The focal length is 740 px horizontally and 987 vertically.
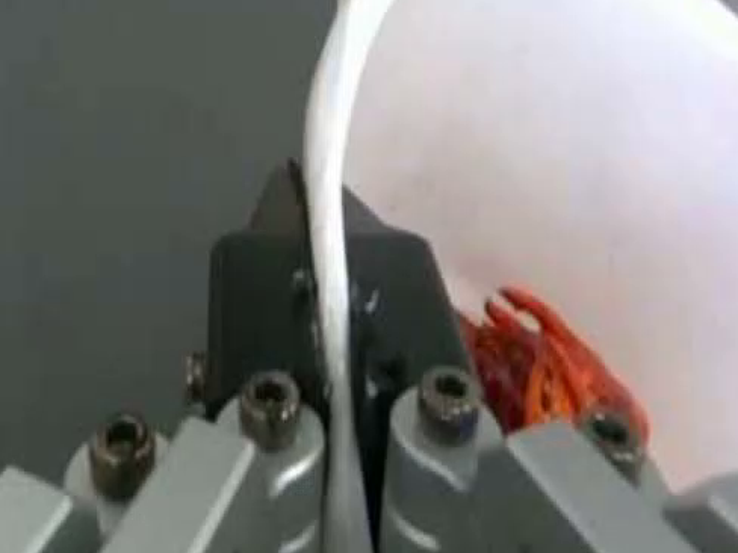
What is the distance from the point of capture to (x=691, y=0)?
0.214 meters

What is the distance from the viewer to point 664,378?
0.244 meters

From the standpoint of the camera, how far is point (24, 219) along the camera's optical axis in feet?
0.864

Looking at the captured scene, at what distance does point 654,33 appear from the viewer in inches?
8.44

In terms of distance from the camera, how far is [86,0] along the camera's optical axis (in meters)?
0.338

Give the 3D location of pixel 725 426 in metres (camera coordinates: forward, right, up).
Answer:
(0.241, 0.104, -0.033)

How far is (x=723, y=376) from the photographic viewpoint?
23.8 cm

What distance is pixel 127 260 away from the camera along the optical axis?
279mm

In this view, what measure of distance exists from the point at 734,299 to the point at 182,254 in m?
0.191

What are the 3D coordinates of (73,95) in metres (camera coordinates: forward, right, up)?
(0.304, -0.130, 0.060)

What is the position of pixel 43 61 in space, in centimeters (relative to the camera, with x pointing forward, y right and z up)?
(30.5, -14.4, 7.2)

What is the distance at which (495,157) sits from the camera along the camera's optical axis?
0.221m

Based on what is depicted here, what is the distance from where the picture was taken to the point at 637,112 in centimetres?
22.1

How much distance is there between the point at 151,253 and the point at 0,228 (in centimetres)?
5.9

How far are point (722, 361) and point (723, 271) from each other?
0.068 ft

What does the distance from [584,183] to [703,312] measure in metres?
0.045

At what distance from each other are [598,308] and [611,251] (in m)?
0.014
